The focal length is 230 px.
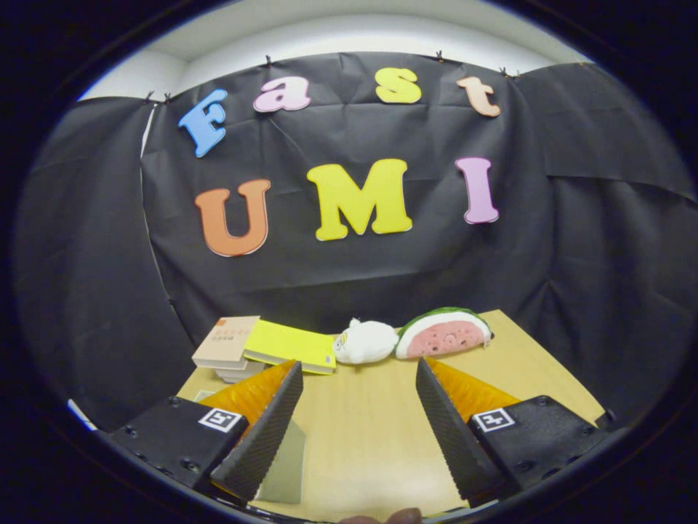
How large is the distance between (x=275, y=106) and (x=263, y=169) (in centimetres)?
31.4

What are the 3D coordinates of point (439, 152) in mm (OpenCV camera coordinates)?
(325, -464, 724)

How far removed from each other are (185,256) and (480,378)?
44.74 inches

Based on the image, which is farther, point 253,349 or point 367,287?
point 367,287

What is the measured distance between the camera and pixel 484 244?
2.637 ft

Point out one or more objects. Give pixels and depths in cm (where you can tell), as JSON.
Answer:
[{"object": "white plush toy", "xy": [366, 342], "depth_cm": 58.9}, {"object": "wooden table", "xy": [363, 437], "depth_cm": 33.8}, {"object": "pale flat panel", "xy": [287, 466]}, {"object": "watermelon-slice toy", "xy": [444, 335], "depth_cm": 55.2}]

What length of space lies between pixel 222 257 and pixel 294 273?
307 millimetres

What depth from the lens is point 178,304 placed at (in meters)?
0.834

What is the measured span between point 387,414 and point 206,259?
86.8 cm

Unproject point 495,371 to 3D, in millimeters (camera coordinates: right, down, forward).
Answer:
(379, 329, 458)

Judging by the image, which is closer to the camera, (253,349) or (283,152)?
(253,349)

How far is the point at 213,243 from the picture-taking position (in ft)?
2.647

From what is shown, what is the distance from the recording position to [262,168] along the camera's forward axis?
75.5cm

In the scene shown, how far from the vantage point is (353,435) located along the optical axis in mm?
345

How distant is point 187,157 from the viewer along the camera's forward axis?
28.22 inches

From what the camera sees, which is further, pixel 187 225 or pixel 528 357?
pixel 187 225

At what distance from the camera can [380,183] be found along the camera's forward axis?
764 millimetres

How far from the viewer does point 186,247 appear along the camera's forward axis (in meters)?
0.799
